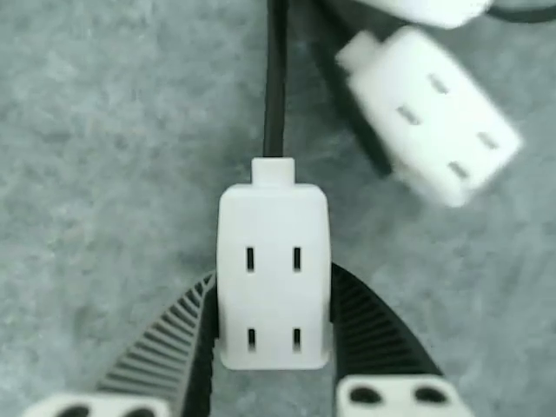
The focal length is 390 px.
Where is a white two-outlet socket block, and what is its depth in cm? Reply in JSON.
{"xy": [273, 251], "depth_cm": 10.2}
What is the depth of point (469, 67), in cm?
13.0
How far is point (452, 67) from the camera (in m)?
0.111
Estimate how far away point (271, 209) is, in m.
0.102
